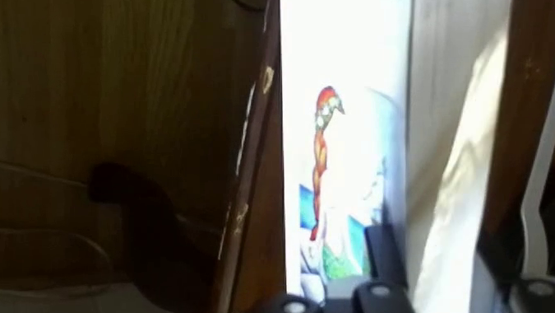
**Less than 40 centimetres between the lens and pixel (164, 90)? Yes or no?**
no

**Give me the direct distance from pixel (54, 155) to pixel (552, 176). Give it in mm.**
603 millimetres

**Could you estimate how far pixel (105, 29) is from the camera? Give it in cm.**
78.0 centimetres

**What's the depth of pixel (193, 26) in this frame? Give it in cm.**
81.7 centimetres

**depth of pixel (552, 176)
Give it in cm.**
39.9 centimetres

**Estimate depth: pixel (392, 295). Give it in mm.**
123 millimetres

